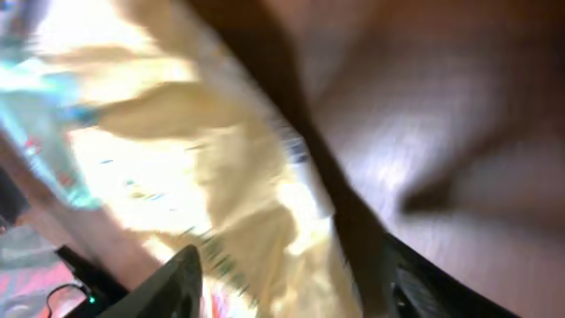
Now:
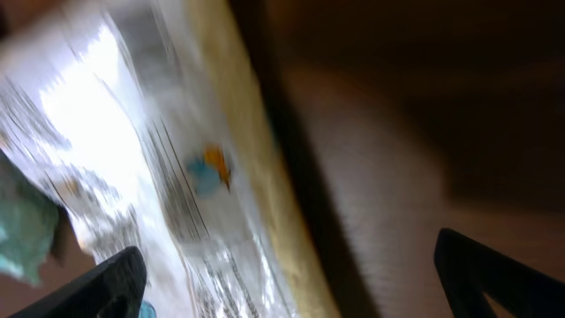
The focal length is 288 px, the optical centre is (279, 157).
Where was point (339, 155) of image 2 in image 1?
[430, 116]
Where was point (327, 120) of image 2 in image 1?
[416, 60]
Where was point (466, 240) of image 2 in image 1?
on the gripper
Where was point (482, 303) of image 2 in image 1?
on the gripper
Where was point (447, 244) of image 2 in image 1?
on the gripper
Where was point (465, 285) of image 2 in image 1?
on the gripper
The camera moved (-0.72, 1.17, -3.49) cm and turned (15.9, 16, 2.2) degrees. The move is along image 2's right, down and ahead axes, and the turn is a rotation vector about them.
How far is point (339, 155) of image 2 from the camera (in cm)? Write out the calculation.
In image 1: (430, 116)
Lens distortion: small
With the camera's turn undone = (430, 116) rotated by (-15.9, -16, -2.2) degrees = (338, 193)
Parallax in y = 193 - 155 = 38 px
Pixels from centre = 193 - 157 = 36 px
Depth = (focal length * move down - pixels from centre * move ahead) / parallax = (288 * 1.17 - 36 * (-3.49)) / 38 = (336.96 - (-125.64)) / 38 = 462.6 / 38 = 12.2 cm
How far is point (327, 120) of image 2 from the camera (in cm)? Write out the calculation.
In image 1: (416, 60)
Lens distortion: small
With the camera's turn undone = (416, 60) rotated by (-15.9, -16, -2.2) degrees = (320, 145)
Parallax in y = 145 - 120 = 25 px
Pixels from centre = 145 - 157 = -12 px
Depth = (focal length * move down - pixels from centre * move ahead) / parallax = (288 * 1.17 - (-12) * (-3.49)) / 25 = (336.96 - 41.88) / 25 = 295.08 / 25 = 11.8 cm
